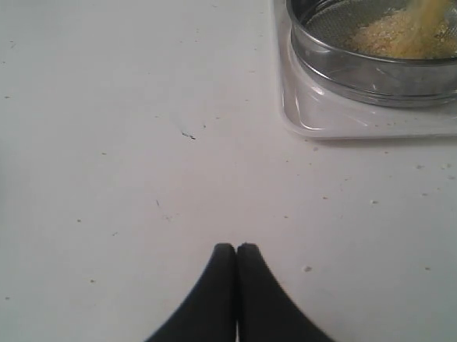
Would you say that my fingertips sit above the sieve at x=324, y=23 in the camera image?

no

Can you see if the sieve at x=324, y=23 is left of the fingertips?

no

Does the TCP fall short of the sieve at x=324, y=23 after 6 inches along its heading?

yes

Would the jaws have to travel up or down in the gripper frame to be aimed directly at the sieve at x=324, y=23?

up

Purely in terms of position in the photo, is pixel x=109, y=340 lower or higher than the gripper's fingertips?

lower

